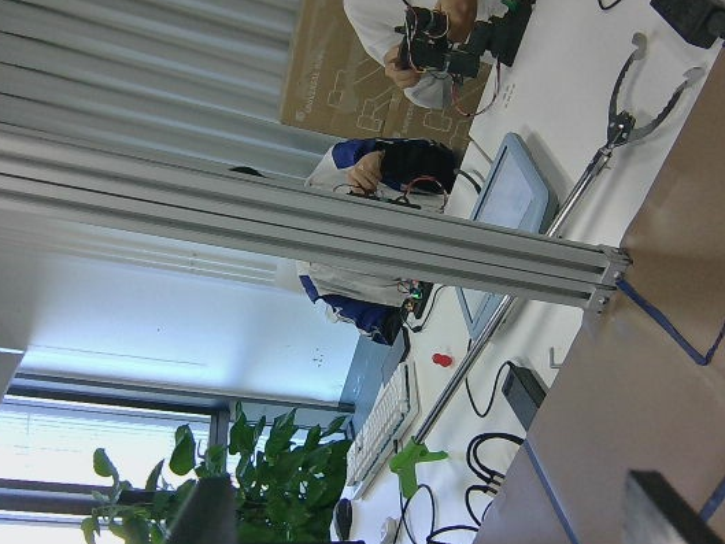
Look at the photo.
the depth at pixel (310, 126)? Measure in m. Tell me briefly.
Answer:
2.956 metres from the camera.
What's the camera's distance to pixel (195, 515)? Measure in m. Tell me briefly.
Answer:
Maybe 0.127 metres.
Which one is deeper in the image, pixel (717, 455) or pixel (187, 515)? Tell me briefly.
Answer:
Pixel (717, 455) is deeper.
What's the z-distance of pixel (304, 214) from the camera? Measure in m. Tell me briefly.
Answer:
0.548 metres from the camera.
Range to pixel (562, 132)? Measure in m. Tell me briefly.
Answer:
Approximately 0.933 metres.
